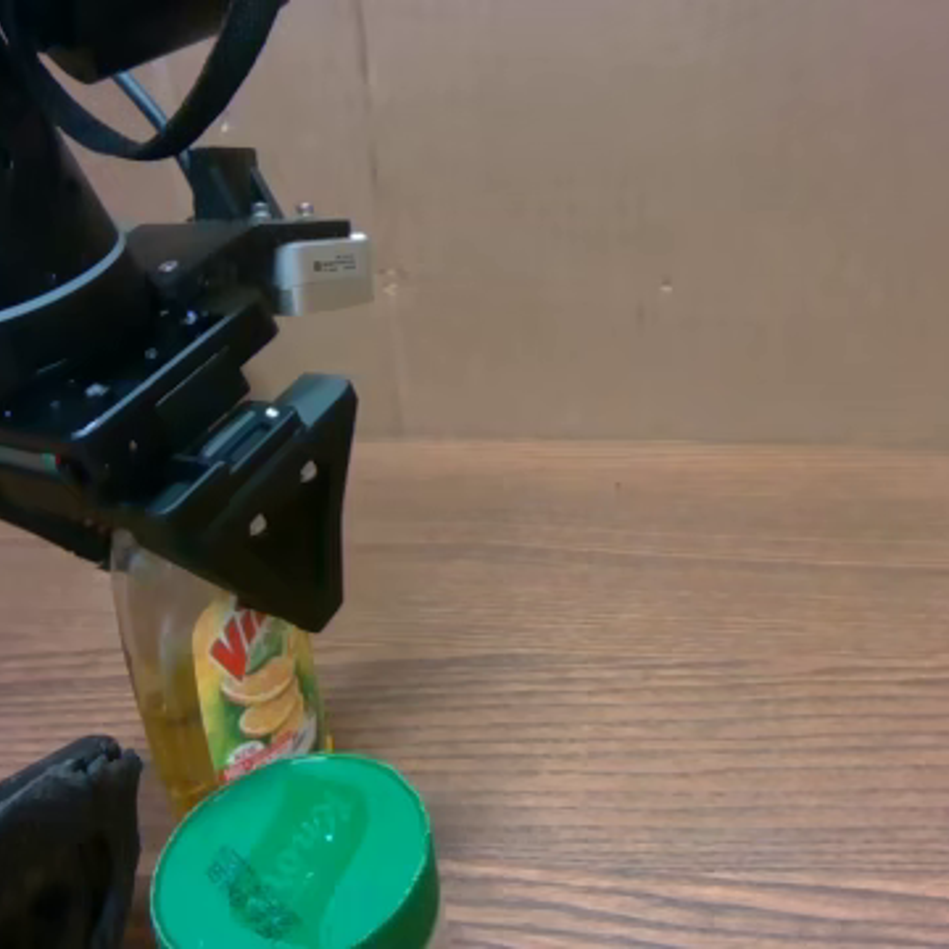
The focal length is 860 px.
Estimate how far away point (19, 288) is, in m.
0.196
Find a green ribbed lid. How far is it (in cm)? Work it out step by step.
Location: (299, 860)
Endpoints: (164, 851), (431, 851)
Apparent size = 431 - 164 = 267 px
Actual size ≈ 6.5 cm
Depth = focal length · actual size / apparent size = 860 · 6.5 / 267 = 20.9 cm
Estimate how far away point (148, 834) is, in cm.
31.5
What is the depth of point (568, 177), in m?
0.558
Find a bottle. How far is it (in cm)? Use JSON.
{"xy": [214, 657], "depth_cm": 26.9}
